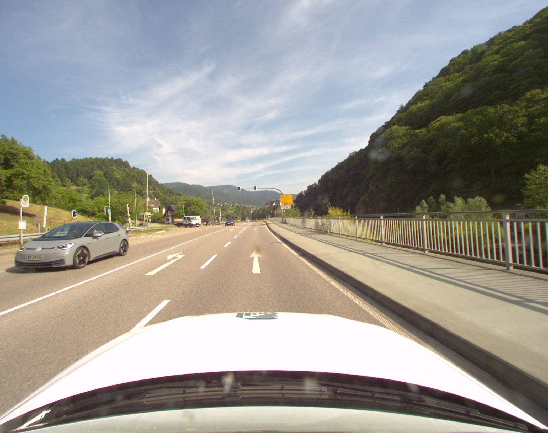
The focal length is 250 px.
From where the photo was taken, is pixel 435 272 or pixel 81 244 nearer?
pixel 435 272

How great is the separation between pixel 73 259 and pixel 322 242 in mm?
10327

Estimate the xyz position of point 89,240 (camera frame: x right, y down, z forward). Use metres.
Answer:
(-6.56, 0.85, 8.48)

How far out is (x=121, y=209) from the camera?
75421mm

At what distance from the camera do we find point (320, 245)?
11907mm

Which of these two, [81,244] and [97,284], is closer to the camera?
[97,284]

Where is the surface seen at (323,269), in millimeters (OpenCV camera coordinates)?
(1376, 1514, 7563)

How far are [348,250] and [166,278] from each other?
6.49m

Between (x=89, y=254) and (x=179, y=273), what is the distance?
155 inches

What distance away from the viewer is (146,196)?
46.7 m

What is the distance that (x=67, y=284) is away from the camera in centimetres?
589

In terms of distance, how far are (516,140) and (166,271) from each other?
297ft

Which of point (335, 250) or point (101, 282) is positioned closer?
point (101, 282)

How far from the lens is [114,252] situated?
32.3 ft

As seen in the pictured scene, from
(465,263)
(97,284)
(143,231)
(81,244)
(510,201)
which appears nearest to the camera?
(97,284)

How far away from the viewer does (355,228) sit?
12907 millimetres

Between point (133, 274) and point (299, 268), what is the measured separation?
4798 millimetres

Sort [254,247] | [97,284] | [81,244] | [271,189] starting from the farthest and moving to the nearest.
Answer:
1. [271,189]
2. [254,247]
3. [81,244]
4. [97,284]

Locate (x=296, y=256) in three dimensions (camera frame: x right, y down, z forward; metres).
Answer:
(0.81, 1.54, 10.01)

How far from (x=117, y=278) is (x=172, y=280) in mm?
1539

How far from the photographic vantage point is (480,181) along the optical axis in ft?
261

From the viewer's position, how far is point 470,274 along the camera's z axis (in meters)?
5.45

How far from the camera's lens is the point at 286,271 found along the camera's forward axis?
24.1ft
